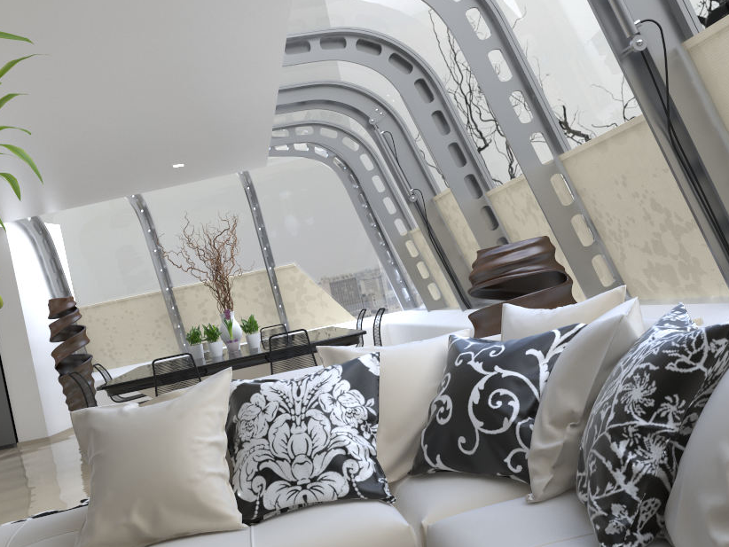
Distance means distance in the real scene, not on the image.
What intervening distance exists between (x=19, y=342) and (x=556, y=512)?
10019 millimetres

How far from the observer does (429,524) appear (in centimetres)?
219

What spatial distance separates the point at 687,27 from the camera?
342 centimetres

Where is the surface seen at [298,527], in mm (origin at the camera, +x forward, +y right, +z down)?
(2318, -196, 752)

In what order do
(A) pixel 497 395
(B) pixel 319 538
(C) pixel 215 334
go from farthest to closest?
(C) pixel 215 334 → (A) pixel 497 395 → (B) pixel 319 538

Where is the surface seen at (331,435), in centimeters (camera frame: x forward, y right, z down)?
(252, -11, 52)

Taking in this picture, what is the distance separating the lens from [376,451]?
259cm

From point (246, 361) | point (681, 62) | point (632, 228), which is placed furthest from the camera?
point (246, 361)

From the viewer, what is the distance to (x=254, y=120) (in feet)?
24.4

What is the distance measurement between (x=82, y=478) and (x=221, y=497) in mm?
5078

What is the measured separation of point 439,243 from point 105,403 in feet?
20.0

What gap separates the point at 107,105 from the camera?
607 cm

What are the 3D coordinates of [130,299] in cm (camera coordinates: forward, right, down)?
(1165, -343, 38)

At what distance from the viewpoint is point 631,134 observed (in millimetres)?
4143

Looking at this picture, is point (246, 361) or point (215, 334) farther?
point (215, 334)

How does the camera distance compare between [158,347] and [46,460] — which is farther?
[158,347]

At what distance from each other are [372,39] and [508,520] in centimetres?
521

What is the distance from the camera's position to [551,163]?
5.06 meters

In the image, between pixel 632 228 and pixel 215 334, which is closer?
pixel 632 228

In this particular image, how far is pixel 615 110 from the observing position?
430 centimetres

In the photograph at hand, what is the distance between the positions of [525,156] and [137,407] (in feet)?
10.5

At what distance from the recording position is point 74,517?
3.07 meters

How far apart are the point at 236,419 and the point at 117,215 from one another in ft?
30.5
